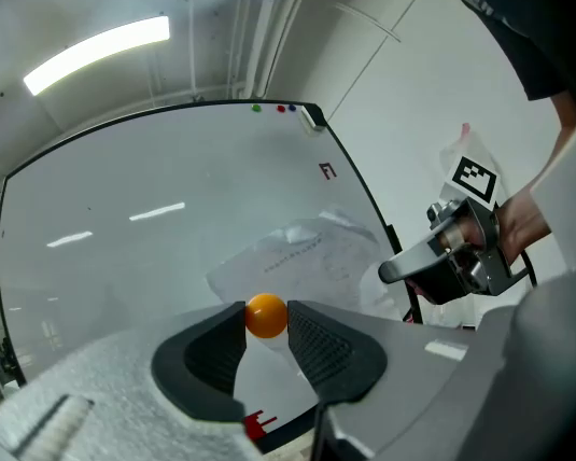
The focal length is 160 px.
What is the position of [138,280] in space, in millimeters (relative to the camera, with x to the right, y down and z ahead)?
(-273, 98, 222)

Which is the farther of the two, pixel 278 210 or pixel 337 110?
pixel 337 110

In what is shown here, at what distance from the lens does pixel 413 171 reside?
0.952 meters

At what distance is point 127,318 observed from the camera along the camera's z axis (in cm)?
19.5

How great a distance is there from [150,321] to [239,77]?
2.331m

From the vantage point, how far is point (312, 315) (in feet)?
0.278

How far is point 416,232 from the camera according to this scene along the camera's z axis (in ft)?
3.495

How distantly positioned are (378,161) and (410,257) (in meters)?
1.291

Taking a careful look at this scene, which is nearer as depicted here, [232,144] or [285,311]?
[285,311]

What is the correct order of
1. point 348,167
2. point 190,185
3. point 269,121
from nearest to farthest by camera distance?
1. point 190,185
2. point 269,121
3. point 348,167

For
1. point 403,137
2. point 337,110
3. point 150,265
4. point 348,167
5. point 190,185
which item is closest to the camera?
point 150,265

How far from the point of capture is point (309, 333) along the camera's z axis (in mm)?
80

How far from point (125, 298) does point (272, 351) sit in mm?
307

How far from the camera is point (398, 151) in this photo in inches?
39.03

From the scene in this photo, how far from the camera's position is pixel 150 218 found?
0.257 metres

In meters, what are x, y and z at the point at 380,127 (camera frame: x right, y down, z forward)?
(0.720, -0.761, 1.036)

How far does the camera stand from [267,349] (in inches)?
11.38

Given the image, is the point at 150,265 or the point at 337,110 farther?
the point at 337,110

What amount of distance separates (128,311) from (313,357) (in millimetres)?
338

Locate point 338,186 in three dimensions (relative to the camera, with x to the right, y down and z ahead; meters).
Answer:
(0.161, -0.136, 0.497)

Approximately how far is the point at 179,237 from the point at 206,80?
233.7cm

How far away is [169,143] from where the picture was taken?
0.307m

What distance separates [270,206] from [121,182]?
13.87 inches
